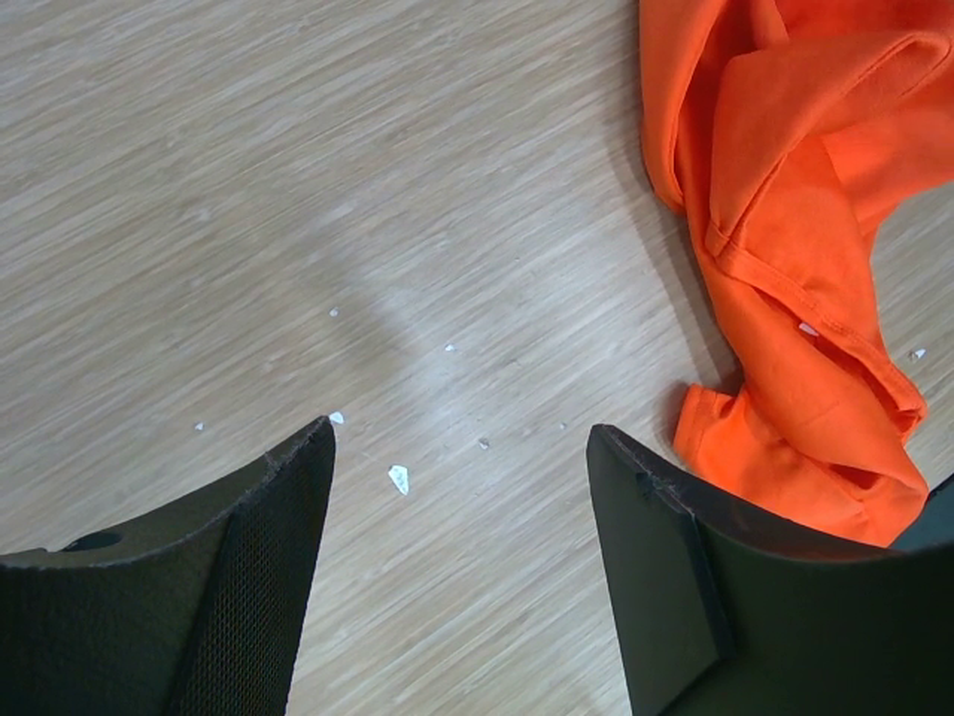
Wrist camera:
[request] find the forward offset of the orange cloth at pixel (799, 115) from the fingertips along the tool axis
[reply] 16.0 cm
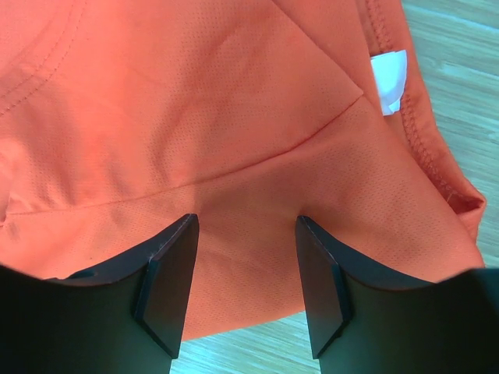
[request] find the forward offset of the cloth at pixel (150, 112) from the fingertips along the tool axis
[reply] 3.3 cm
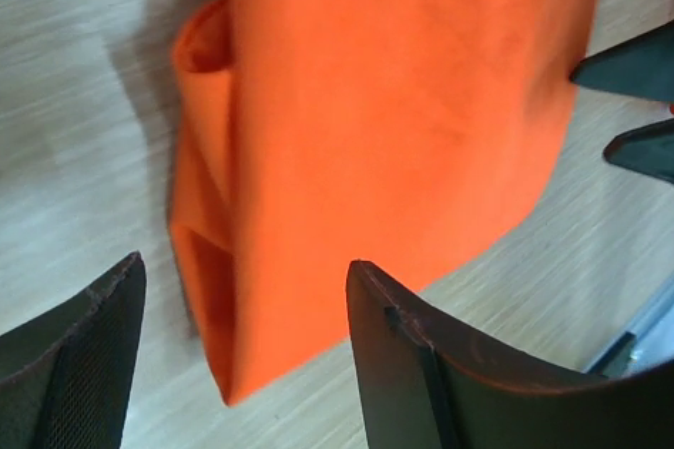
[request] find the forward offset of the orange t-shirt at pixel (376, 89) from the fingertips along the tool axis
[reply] 7.4 cm
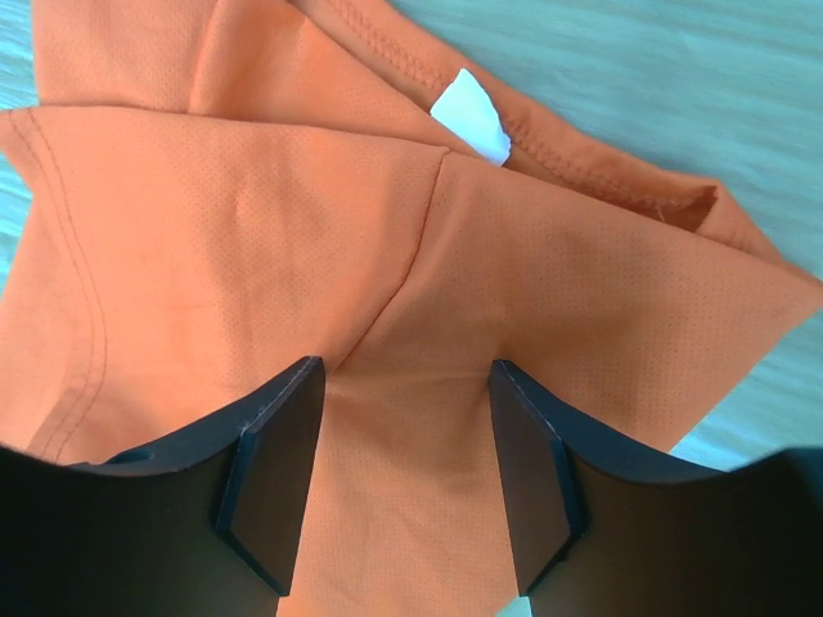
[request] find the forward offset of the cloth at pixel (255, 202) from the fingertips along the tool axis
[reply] 3.8 cm
